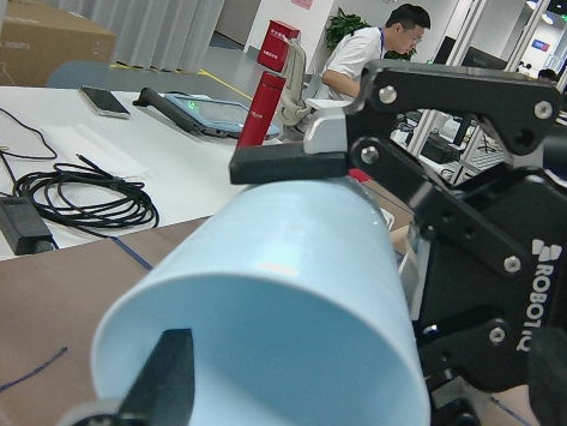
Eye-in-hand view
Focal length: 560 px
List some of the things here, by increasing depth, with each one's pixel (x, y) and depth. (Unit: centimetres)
1. coiled black cable: [131, 207]; 94.9 cm
2. black smartphone: [103, 102]; 136.5 cm

